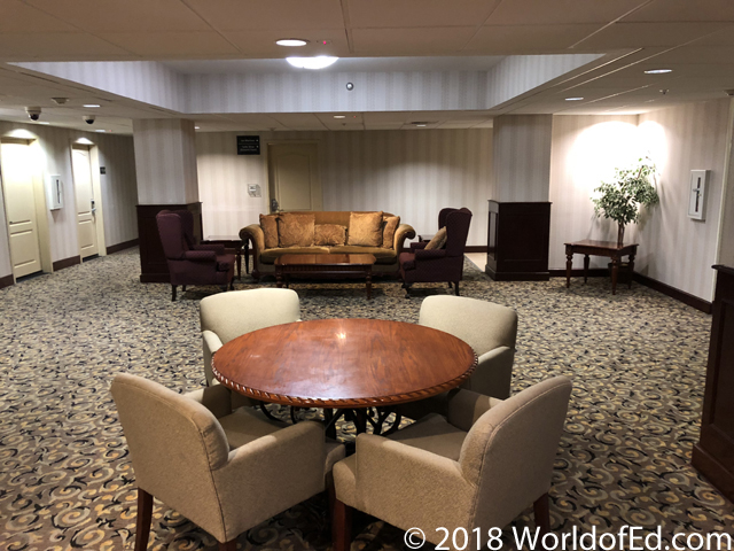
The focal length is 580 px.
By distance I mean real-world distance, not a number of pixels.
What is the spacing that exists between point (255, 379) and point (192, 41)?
232 centimetres

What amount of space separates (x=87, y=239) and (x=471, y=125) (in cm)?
790

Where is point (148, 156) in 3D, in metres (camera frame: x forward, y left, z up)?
(8.70, 3.26, 1.77)

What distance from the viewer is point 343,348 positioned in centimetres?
304

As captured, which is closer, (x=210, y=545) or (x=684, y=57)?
(x=210, y=545)

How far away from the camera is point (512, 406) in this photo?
203cm

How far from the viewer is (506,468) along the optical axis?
82.1 inches

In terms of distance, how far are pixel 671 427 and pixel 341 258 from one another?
5.01 meters

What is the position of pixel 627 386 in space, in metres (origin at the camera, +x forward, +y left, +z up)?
(4.55, -2.04, -0.86)

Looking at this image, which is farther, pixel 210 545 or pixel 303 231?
pixel 303 231

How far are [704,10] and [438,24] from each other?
1.37 metres

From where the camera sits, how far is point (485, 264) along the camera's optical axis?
10.6 metres

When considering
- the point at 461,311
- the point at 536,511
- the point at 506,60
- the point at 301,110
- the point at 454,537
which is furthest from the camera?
the point at 301,110

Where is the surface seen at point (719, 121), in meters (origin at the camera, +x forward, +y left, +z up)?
(6.74, -4.07, 1.78)

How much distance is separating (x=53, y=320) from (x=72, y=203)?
5089mm

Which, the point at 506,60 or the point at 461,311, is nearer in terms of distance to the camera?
the point at 461,311

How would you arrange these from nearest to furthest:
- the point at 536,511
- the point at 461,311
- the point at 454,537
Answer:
the point at 454,537 → the point at 536,511 → the point at 461,311

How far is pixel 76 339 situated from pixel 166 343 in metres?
1.01

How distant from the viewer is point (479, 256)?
11.7 m

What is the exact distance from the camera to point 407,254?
8.22 metres

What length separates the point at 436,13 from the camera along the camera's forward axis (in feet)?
10.2

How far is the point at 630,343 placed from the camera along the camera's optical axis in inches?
223

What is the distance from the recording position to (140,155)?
343 inches
